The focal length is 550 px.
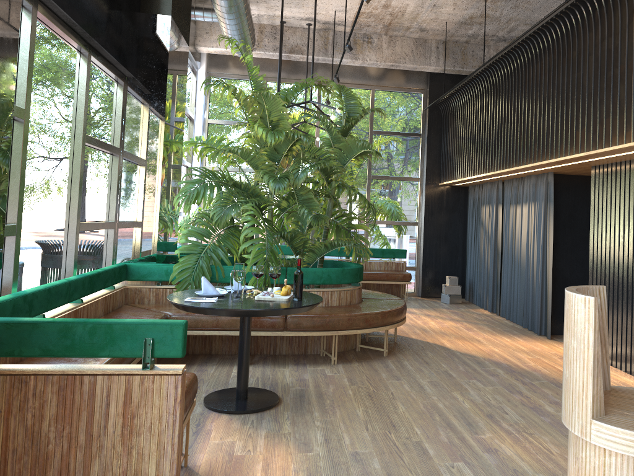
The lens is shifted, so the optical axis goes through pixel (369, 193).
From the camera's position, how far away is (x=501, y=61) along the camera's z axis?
7.09 meters

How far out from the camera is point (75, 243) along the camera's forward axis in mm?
4253

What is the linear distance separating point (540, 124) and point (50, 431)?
534 centimetres

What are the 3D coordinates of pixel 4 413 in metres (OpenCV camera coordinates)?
(-1.56, 0.94, 2.35)

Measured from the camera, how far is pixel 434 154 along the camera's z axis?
994 centimetres

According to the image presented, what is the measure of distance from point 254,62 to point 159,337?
782 cm

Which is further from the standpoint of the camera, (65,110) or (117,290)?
(117,290)

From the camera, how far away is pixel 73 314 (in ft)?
12.8

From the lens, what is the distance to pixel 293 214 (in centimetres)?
584

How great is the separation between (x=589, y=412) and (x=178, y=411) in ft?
5.65

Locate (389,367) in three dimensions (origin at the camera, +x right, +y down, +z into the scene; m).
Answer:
(0.18, 1.59, 5.06)

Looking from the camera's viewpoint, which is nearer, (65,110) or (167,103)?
(65,110)

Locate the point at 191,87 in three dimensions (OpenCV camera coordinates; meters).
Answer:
(-2.98, -1.78, 9.20)

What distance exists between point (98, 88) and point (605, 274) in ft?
16.8

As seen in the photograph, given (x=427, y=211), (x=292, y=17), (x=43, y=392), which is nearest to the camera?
(x=43, y=392)

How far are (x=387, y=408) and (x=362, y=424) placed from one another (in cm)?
38

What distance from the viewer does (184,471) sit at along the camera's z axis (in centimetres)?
286

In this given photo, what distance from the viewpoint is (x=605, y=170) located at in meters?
5.70

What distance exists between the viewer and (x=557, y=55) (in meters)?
5.79

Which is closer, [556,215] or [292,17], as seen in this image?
[556,215]

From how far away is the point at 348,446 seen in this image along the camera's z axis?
3.26m

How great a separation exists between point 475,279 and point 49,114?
23.1ft

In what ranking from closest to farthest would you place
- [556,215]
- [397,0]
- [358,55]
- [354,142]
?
[354,142] < [556,215] < [397,0] < [358,55]
